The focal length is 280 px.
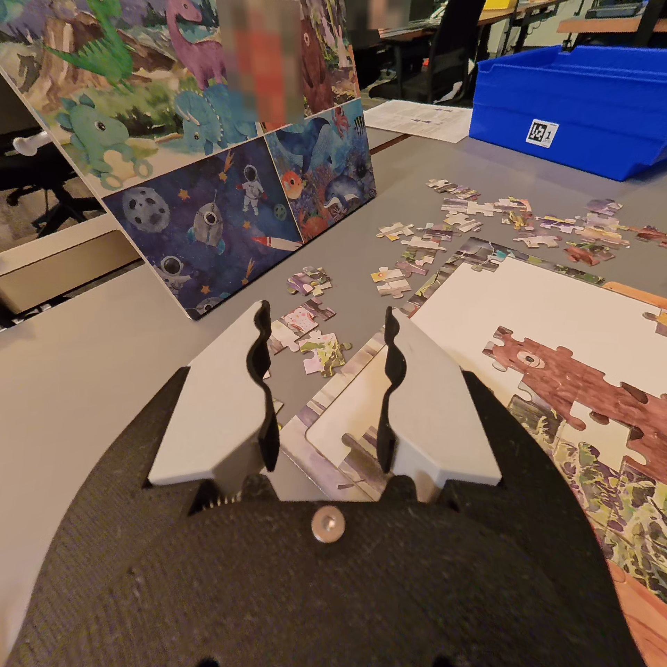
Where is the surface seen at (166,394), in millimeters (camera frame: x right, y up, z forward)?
(-48, -18, 81)

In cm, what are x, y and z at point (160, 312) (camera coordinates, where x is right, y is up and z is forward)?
(-16.8, 2.1, 27.2)

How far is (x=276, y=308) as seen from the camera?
0.266 meters

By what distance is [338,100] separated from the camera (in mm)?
311

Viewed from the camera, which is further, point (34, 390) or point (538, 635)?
point (34, 390)

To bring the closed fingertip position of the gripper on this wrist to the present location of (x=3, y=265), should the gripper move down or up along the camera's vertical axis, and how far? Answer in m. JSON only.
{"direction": "up", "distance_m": 0.069}

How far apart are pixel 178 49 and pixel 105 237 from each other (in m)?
0.268

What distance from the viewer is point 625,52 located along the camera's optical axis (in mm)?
447

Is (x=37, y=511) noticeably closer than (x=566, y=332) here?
Yes

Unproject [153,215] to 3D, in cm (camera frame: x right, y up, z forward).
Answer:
(-13.9, 9.1, 21.6)

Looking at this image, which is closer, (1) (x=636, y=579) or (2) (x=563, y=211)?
(1) (x=636, y=579)

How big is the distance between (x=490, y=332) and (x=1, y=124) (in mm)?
364

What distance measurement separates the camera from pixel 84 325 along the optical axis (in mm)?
266

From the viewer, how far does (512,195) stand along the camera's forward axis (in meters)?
0.375

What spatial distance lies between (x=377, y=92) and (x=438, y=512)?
8.749 ft

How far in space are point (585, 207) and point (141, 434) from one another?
19.07 inches

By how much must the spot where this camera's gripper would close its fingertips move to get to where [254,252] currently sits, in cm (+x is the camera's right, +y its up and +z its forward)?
(-8.1, 6.8, 13.2)

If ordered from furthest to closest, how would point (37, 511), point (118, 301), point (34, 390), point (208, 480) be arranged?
point (118, 301) → point (34, 390) → point (37, 511) → point (208, 480)

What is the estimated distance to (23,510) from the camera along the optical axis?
0.168m

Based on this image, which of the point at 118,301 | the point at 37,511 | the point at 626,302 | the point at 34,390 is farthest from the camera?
the point at 118,301

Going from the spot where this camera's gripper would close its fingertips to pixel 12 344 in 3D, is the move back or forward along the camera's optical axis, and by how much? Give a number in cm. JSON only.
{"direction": "forward", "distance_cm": 10.4}

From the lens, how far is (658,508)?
14.8cm

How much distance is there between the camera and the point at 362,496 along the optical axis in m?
0.161

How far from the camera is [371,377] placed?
0.211 m

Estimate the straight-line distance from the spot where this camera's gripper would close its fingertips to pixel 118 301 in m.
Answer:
0.259

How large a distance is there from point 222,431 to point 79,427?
205 millimetres

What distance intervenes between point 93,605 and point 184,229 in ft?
0.810
